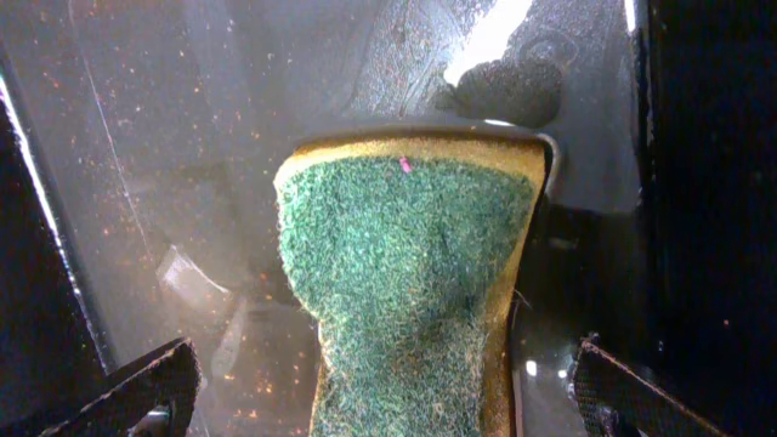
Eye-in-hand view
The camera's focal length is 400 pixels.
1. sideways offset the sponge at [406, 210] vs gripper
Give it in cm. Tell me briefly.
Taken left-right from the claw, the sponge at [406, 210] is located 0.5 cm to the right.
2. What is the distance between the camera and the sponge at [406, 210]? Give it in cm. Tell me briefly.
From where the picture was taken, the sponge at [406, 210] is about 9.3 cm away.
